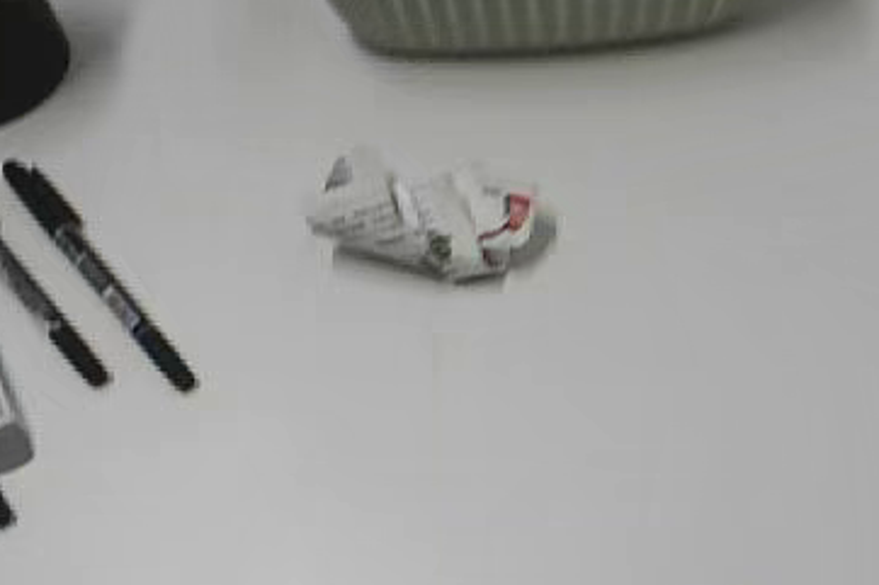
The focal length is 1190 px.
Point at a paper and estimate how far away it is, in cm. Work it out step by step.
Location: (423, 217)
Endpoints: (416, 274), (445, 173)
Apparent size = sqrt((445 - 416)^2 + (274 - 173)^2) = 105 px
Real size: about 3.6 cm
Depth = focal length * real size / apparent size = 1190 * 3.6 / 105 = 40.8 cm
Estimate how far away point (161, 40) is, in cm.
50.1
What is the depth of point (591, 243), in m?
0.421
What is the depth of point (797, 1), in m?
0.477
